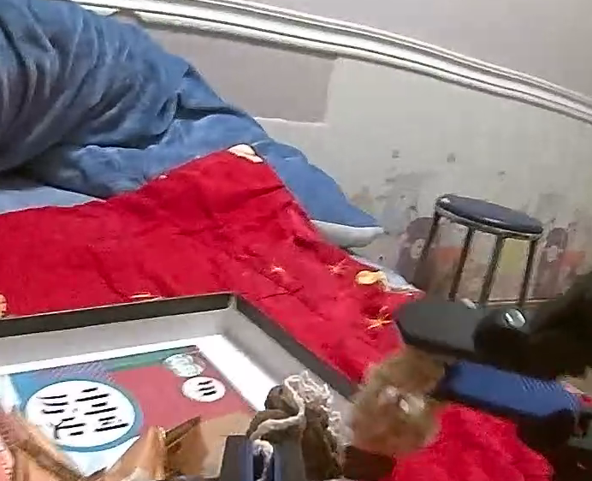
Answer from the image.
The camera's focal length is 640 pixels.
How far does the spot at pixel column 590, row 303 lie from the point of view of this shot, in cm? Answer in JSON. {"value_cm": 15.2}
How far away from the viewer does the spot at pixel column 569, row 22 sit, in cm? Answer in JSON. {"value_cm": 199.5}
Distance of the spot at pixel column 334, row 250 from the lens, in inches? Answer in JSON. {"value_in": 31.3}
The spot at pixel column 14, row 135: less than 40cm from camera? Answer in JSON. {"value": false}
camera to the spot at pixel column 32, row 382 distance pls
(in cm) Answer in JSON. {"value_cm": 41.8}
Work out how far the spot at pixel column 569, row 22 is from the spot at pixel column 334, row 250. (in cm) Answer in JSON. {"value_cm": 169.6}
